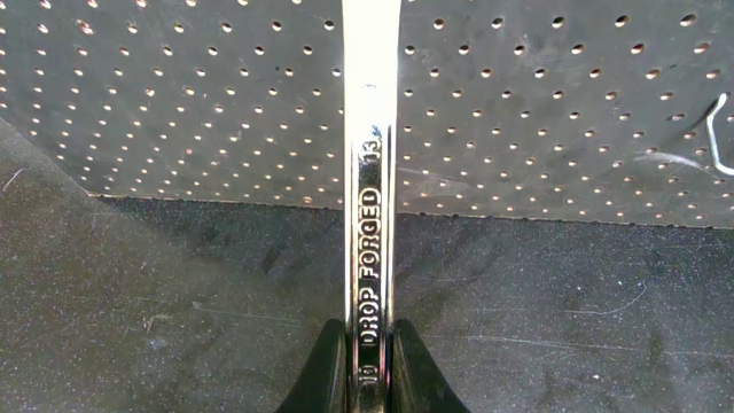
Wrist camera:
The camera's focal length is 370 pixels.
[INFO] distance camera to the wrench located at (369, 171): 3.1 in
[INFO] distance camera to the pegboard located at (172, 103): 9.2 in
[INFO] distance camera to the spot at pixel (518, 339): 9.7 in
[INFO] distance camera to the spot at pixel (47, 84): 9.2 in
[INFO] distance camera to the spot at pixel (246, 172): 11.2 in
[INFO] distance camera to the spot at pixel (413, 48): 7.3 in
